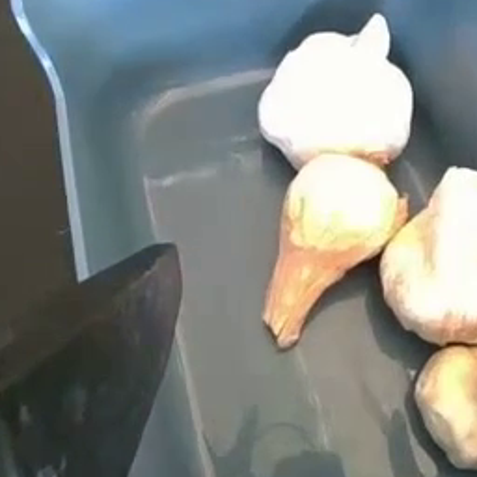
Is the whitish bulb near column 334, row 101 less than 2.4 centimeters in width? No.
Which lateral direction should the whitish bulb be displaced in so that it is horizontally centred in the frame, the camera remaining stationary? Left.
